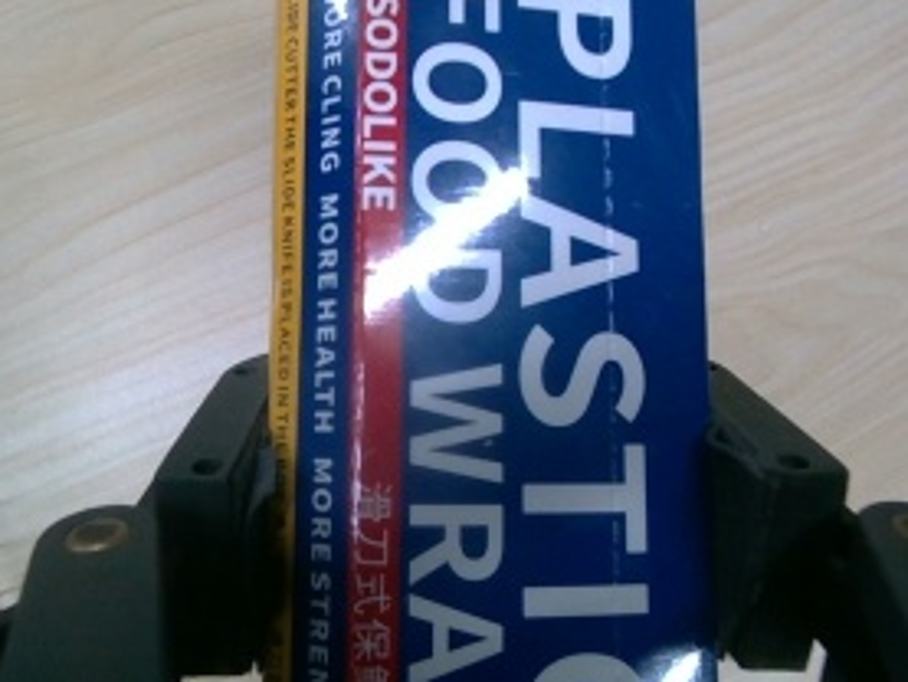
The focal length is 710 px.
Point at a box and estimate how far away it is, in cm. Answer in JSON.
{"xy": [490, 365], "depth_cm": 8.1}
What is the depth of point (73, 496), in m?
0.22
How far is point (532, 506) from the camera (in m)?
0.08
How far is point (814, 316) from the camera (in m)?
0.24
